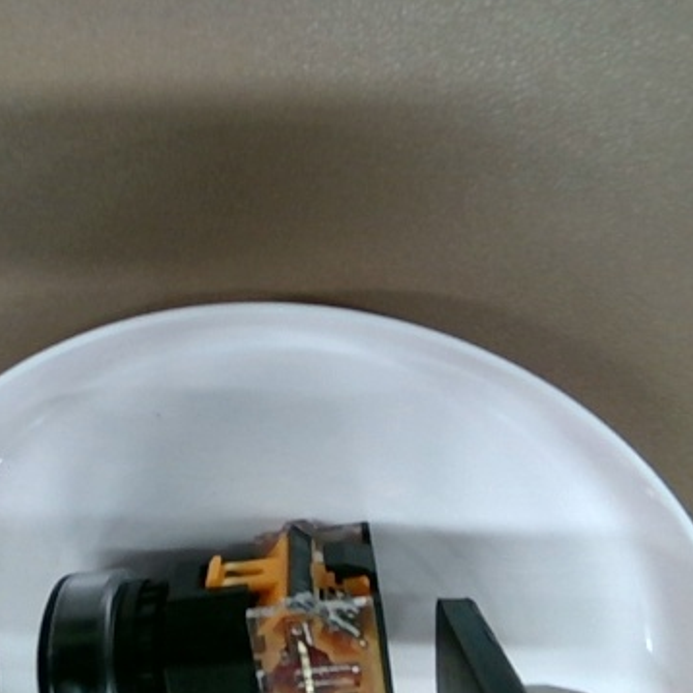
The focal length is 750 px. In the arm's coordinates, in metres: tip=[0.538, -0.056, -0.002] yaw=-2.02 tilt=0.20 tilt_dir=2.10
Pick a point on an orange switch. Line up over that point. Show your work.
Orange switch: at (219, 661)
Spot straight below the gripper: (214, 614)
Offset right in the picture ≈ 0.006 m
Offset up in the picture ≈ 0.011 m (measured parallel to the ground, though from here the point appears below the landing spot)
Picture right, in the arm's axes = (cos(yaw), sin(yaw)) = (cos(-2.02), sin(-2.02)) = (-0.434, -0.901)
Picture up, in the arm's axes = (-sin(yaw), cos(yaw)) = (0.901, -0.434)
Move = offset right * picture right + offset up * picture up = 0.006 * (-0.434, -0.901) + 0.011 * (0.901, -0.434) = (0.007, -0.010) m
Goal = tip + move = (0.538, -0.056) + (0.007, -0.010) = (0.545, -0.066) m
Distance to move = sqrt(0.007^2 + (-0.010)^2) = 0.012 m
Lined up already (within 0.02 m)? 0.012 < 0.02, so yes
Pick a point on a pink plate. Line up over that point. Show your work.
Pink plate: at (299, 349)
Spot straight below the gripper: (214, 614)
Offset right in the picture ≈ 0.019 m
Offset up in the picture ≈ 0.062 m
Picture right, in the arm's axes = (cos(yaw), sin(yaw)) = (cos(-2.02), sin(-2.02)) = (-0.434, -0.901)
Picture up, in the arm's axes = (-sin(yaw), cos(yaw)) = (0.901, -0.434)
Move = offset right * picture right + offset up * picture up = 0.019 * (-0.434, -0.901) + 0.062 * (0.901, -0.434) = (0.048, -0.044) m
Goal = tip + move = (0.538, -0.056) + (0.048, -0.044) = (0.586, -0.100) m
Distance to move = sqrt(0.048^2 + (-0.044)^2) = 0.065 m
Lined up already (within 0.02 m)? 0.065 >= 0.02, so no
